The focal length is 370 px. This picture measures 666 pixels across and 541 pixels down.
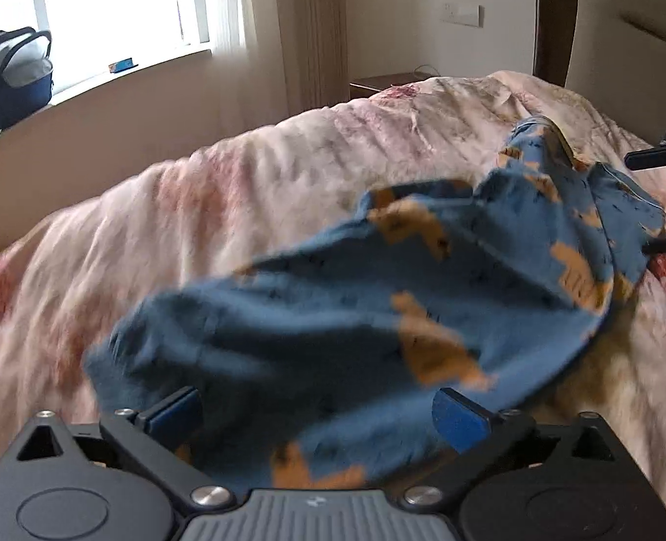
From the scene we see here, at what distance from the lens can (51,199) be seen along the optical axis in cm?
114.1

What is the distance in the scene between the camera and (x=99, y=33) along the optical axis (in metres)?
1.335

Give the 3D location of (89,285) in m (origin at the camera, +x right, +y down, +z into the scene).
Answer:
(-0.187, 0.008, 0.235)

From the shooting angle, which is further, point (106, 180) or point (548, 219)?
point (106, 180)

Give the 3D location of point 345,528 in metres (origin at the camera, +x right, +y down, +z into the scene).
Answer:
(0.003, 0.041, 0.048)

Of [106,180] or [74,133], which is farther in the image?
[106,180]

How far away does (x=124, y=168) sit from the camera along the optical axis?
1.324 meters

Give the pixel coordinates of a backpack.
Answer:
(15, 78)

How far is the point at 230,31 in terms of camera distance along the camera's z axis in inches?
49.08

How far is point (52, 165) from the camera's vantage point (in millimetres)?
1083

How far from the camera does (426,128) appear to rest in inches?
17.77

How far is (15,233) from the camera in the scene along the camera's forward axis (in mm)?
1066

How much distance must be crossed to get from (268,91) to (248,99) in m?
0.095

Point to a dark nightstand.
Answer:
[382, 83]

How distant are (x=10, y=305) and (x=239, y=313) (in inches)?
8.41

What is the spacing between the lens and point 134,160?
1.339 meters

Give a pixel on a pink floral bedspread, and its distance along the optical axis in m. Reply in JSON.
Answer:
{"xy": [143, 237], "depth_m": 0.276}

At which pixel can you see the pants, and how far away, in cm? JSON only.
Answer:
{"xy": [363, 306], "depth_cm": 24.0}

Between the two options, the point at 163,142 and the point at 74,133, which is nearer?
the point at 74,133

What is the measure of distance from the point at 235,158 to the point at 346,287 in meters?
0.211

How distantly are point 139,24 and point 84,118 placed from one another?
835 mm
